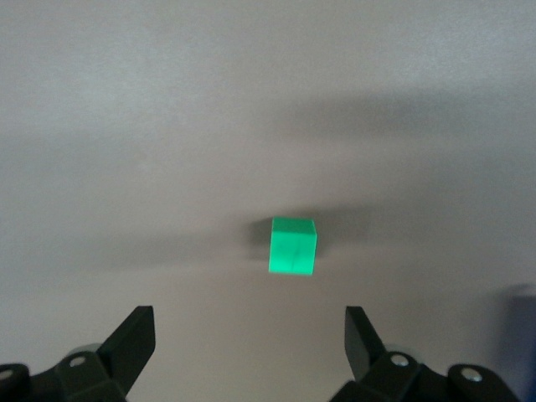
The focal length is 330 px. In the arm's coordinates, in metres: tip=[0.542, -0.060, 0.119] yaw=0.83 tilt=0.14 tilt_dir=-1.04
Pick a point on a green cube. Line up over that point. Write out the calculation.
Green cube: at (293, 244)
Going straight down, the gripper lands at: (264, 244)
Gap right in the image: about 0.025 m
Gap up in the image: about 0.013 m
Image right, in the arm's axes = (cos(yaw), sin(yaw)) = (cos(0.83), sin(0.83)) = (0.675, 0.738)
Image up, in the arm's axes = (-sin(yaw), cos(yaw)) = (-0.738, 0.675)
Move = gap right * image right + gap up * image up = 0.025 * (0.675, 0.738) + 0.013 * (-0.738, 0.675) = (0.007, 0.027) m
New position = tip + move = (0.542, -0.060) + (0.007, 0.027) = (0.549, -0.033) m
Length of the move = sqrt(0.007^2 + 0.027^2) = 0.028 m
Already lined up (within 0.02 m)? 0.028 >= 0.02, so no
